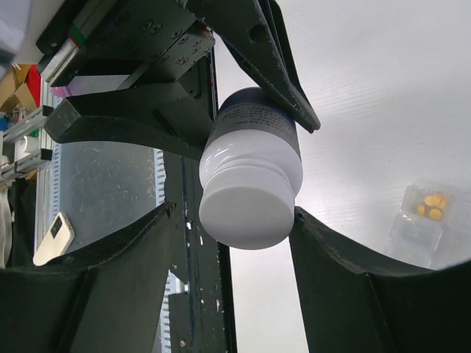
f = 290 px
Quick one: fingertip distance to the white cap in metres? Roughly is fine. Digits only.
0.04
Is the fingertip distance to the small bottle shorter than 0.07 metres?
Yes.
